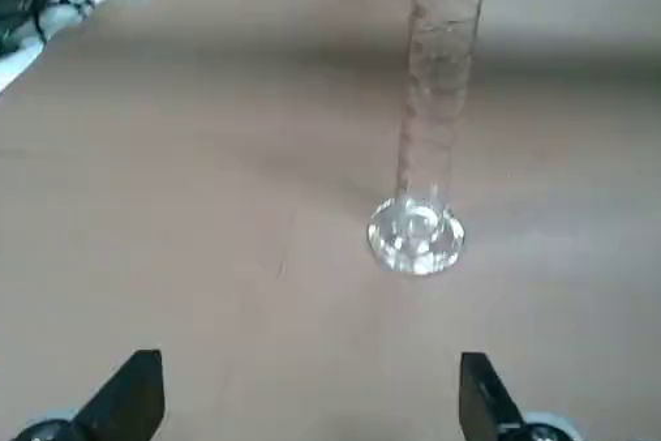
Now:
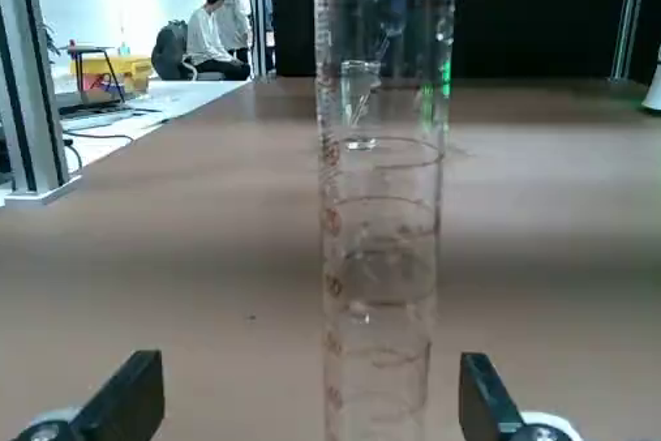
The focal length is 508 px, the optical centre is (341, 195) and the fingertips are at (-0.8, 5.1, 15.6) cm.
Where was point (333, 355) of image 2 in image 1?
[409, 119]
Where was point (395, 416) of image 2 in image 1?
[437, 150]
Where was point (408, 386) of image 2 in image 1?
[447, 133]
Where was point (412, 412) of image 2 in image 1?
[446, 148]
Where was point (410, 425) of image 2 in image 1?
[444, 155]
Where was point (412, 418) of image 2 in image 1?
[446, 151]
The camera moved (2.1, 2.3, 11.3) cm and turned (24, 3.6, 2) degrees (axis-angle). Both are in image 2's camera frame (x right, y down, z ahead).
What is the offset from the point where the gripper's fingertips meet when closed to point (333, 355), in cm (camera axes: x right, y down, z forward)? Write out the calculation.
Same point in image 1: (409, 119)
Lens distortion: small
Corrected for the turn = (409, 119) rotated by (-24, -3.6, -2) degrees = (379, 334)
Parallax in x = 379 − 333 = 46 px
Pixels from centre = 379 − 341 = 38 px
Depth = (focal length × move right − pixels from centre × move ahead) ÷ parallax = (508 × 2.1 − 38 × 11.3) ÷ 46 = (1066.8 − 429.4) ÷ 46 = 637.4 ÷ 46 = 13.9 cm
Right of the camera = (x − centre x) × depth ÷ focal length = (333 − 341) × 13.9 ÷ 508 = -0.2 cm
Down from the camera = (y − centre y) × depth ÷ focal length = (355 − 195) × 13.9 ÷ 508 = 4.4 cm
From the fingertips = (right, down, depth) − fingertips = (-0.2, 4.4, 13.9) − (-0.8, 5.1, 15.6) = (0.6, -0.7, -1.7) cm
Between the fingers? yes
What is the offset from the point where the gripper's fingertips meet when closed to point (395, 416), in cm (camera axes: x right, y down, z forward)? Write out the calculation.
Same point in image 1: (437, 150)
Lens distortion: too large to triangulate
Estimated depth ≈ 13.9 cm
Right of the camera = (x − centre x) × depth ÷ focal length = (395 − 341) × 13.9 ÷ 508 = 1.5 cm
Down from the camera = (y − centre y) × depth ÷ focal length = (416 − 195) × 13.9 ÷ 508 = 6.0 cm
From the fingertips = (right, down, depth) − fingertips = (1.5, 6.0, 13.9) − (-0.8, 5.1, 15.6) = (2.3, 0.9, -1.7) cm
Between the fingers? maybe
